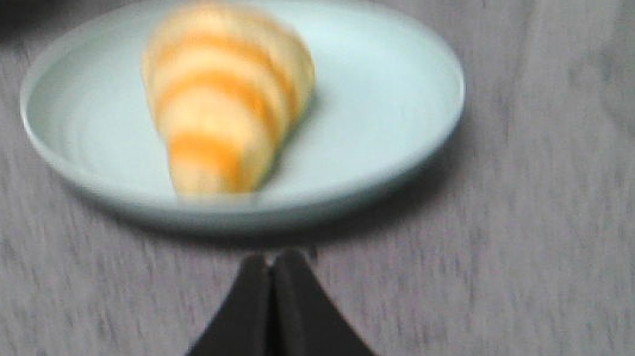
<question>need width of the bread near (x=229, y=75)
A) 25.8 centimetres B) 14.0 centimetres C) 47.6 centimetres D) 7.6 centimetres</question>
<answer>D)</answer>
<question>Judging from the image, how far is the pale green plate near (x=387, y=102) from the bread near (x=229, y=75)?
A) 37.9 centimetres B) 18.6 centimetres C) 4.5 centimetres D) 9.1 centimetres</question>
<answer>D)</answer>
